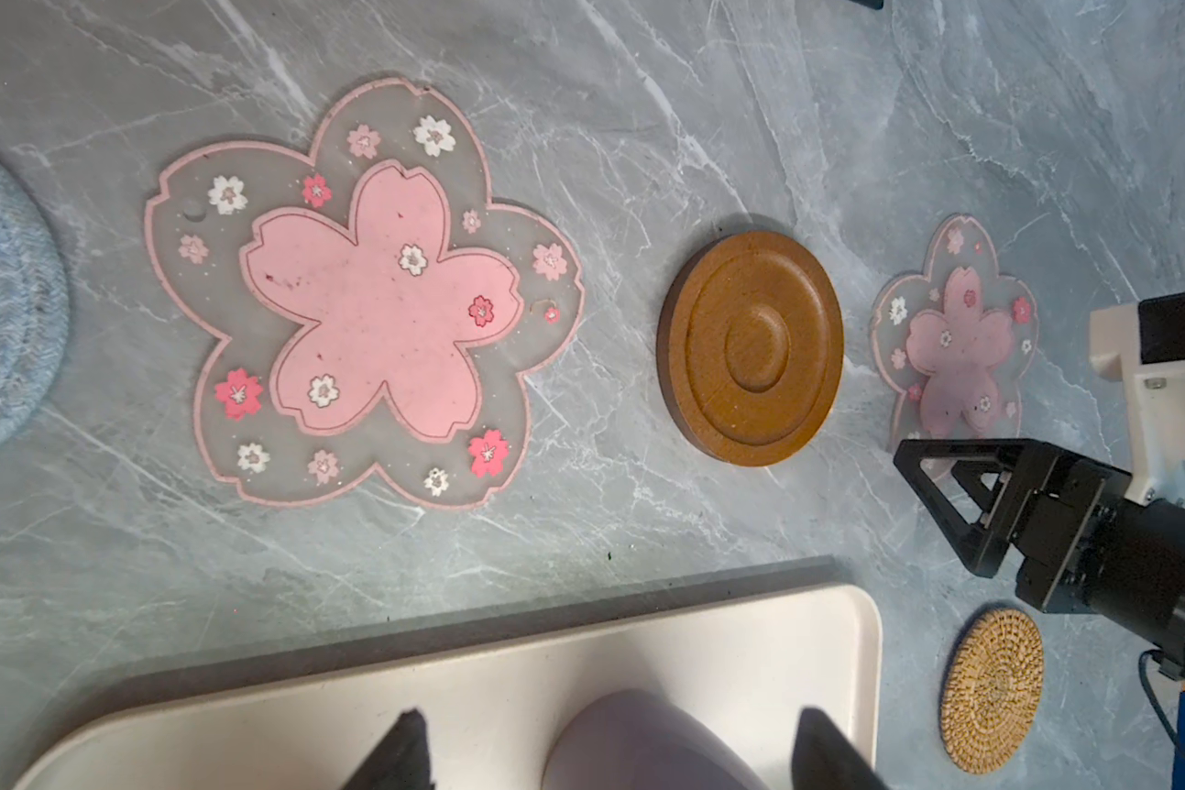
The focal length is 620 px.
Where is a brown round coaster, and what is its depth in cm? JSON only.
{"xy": [754, 316], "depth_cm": 30.8}
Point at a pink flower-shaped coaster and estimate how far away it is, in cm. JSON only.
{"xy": [381, 293], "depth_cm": 23.5}
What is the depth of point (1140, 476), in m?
0.282
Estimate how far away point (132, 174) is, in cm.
20.0
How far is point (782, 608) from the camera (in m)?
0.329
